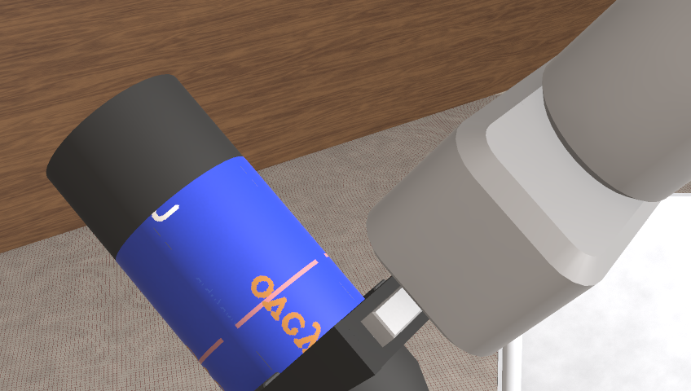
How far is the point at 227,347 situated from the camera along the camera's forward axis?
0.317 meters

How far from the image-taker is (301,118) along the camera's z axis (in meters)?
3.767

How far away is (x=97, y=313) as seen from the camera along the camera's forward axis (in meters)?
2.744

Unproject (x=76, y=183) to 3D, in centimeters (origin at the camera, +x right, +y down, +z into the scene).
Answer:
(-9.3, -0.4, 32.8)

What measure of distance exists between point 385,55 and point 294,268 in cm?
368.5

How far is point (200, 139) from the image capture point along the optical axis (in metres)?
0.331

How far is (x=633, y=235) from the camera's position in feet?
0.778

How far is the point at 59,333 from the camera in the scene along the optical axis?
8.693 ft

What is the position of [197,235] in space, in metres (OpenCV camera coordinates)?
(-0.050, 0.013, 0.317)

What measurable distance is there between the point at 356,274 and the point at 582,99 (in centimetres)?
266.6

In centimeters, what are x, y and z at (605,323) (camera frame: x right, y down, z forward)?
(36.6, 18.1, 132.8)

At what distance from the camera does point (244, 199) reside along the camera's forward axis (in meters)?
0.326

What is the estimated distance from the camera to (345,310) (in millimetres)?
323

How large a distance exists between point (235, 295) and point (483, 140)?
12.9 centimetres

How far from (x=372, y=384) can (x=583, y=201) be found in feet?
0.390

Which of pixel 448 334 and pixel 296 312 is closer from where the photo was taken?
pixel 448 334

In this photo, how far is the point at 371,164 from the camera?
370.2cm

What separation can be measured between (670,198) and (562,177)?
42.83 inches

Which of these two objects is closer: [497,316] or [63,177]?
[497,316]

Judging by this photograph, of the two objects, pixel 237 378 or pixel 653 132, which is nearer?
pixel 653 132
